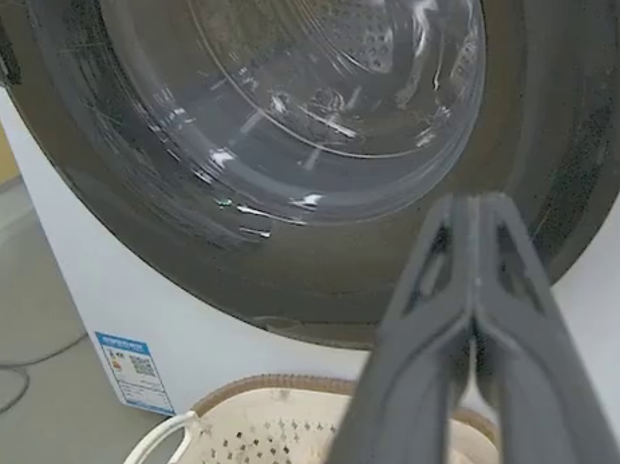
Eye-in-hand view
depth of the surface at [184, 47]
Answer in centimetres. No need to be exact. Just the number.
55
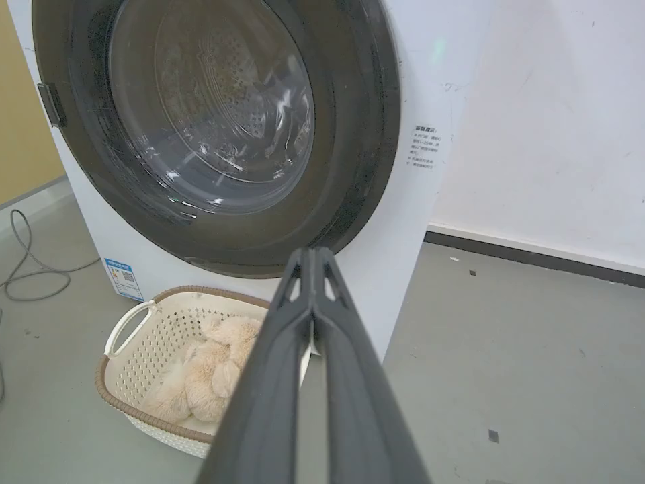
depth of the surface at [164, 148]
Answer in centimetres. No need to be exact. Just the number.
50
